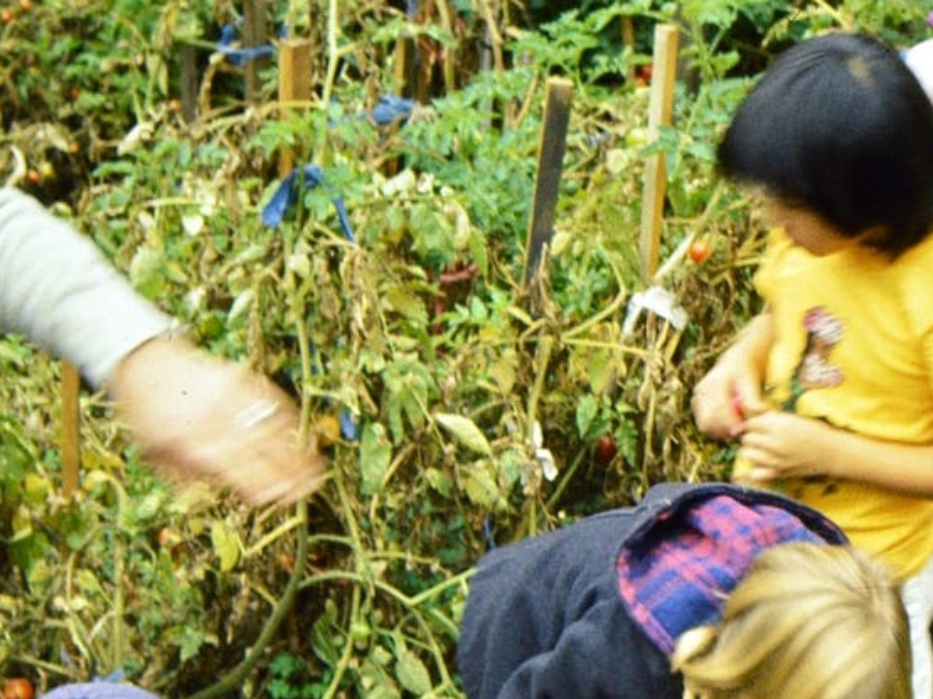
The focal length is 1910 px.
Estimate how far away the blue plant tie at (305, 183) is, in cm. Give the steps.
Edge pixels: (258, 214), (348, 214)
Real size ≈ 15.2 cm
Size in the image = 348 - 258 = 90 px
Depth = focal length × real size / size in the image = 1910 × 15.2 / 90 = 322.6 cm
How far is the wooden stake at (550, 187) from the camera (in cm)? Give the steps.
Edge pixels: (561, 78), (531, 297)
Real size ≈ 39.3 cm
Size in the image = √((561 - 531)² + (297 - 78)²) = 221 px
Depth = focal length × real size / size in the image = 1910 × 39.3 / 221 = 339.7 cm
